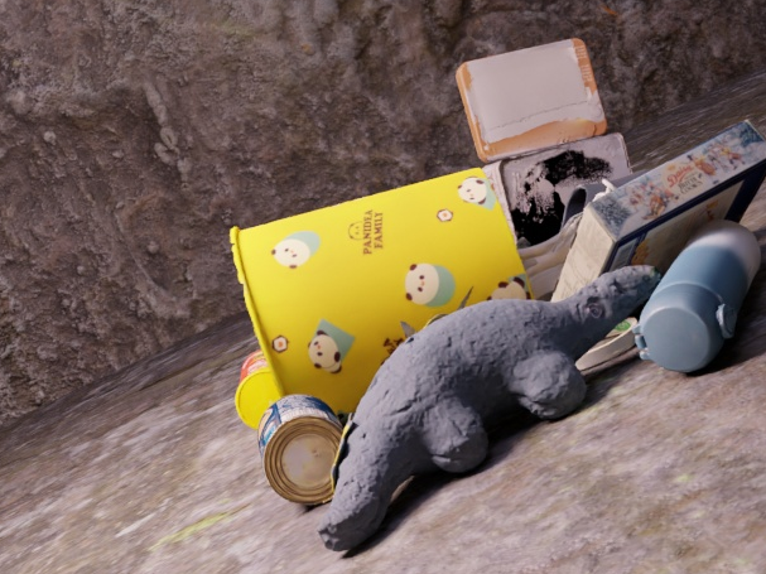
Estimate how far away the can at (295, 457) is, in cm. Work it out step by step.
Edges: (301, 394), (301, 505)
Real span parallel to the image plane ≈ 9.3 cm
Apparent span = 505 - 394 = 111 px
Focal length ≈ 1160 px
Distance = focal length · real span / apparent span = 1160 · 9.3 / 111 = 97.2 cm
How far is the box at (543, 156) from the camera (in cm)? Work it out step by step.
Edges: (484, 57), (555, 235)
Real span parallel to the image plane ≈ 24.3 cm
Apparent span = √((555 - 484)² + (235 - 57)²) = 192 px
Distance = focal length · real span / apparent span = 1160 · 24.3 / 192 = 146.8 cm
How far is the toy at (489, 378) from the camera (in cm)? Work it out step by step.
Edges: (334, 480), (660, 276)
Real span parallel to the image plane ≈ 29.6 cm
Apparent span = √((660 - 334)² + (480 - 276)²) = 385 px
Distance = focal length · real span / apparent span = 1160 · 29.6 / 385 = 89.2 cm
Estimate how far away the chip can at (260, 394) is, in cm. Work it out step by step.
Edges: (257, 350), (256, 428)
Real span parallel to the image plane ≈ 9.4 cm
Apparent span = √((257 - 256)² + (428 - 350)²) = 78 px
Distance = focal length · real span / apparent span = 1160 · 9.4 / 78 = 139.8 cm
